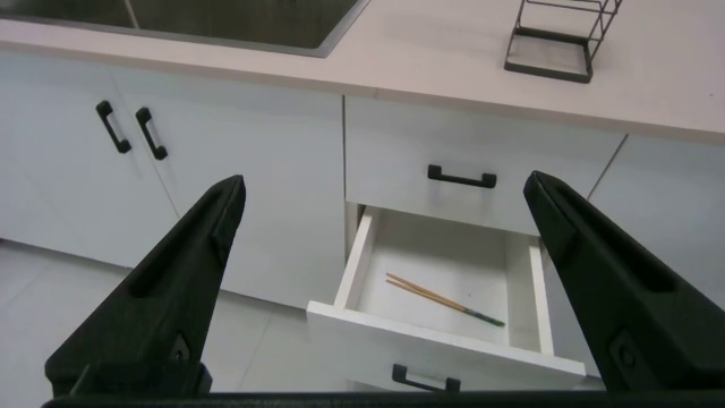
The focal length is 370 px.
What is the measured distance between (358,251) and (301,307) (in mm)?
396

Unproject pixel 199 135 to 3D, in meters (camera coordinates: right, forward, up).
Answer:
(-0.285, 0.638, 0.135)

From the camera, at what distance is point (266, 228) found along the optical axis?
0.771 meters

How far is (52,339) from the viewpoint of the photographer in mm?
1003

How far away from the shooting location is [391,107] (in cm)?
51.9

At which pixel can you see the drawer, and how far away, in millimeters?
(351, 266), 614 millimeters

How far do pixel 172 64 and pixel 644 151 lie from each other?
0.672 meters

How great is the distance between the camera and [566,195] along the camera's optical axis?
0.379 ft

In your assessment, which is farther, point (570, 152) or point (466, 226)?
point (466, 226)

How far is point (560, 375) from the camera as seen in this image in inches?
18.95

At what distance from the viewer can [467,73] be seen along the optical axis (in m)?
0.529

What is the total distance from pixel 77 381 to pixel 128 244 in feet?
3.444

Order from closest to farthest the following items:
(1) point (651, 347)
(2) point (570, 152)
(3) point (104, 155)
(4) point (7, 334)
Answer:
(1) point (651, 347) → (2) point (570, 152) → (3) point (104, 155) → (4) point (7, 334)

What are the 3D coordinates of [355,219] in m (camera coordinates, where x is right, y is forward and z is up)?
(-0.015, 0.704, -0.013)

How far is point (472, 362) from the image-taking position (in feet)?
1.660

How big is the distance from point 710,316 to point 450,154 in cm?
49.7

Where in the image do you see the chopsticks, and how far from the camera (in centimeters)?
(444, 300), 72.6 centimeters

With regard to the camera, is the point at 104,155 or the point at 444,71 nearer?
the point at 444,71

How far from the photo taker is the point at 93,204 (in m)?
0.863
